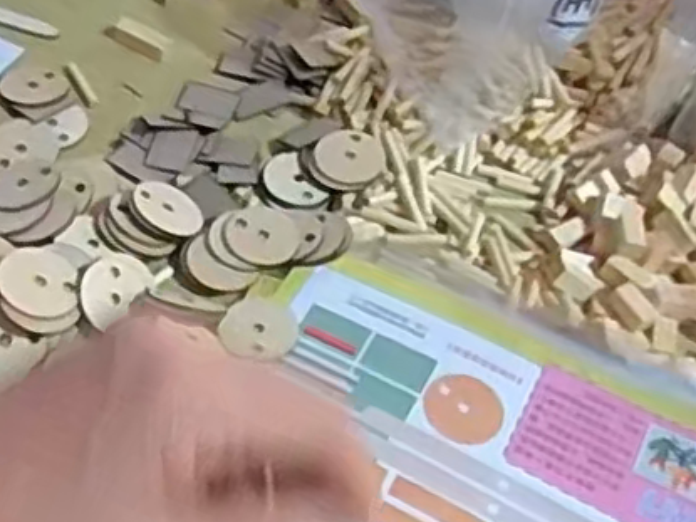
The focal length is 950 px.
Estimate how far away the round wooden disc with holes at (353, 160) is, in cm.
47.3
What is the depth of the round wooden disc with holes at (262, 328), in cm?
42.3
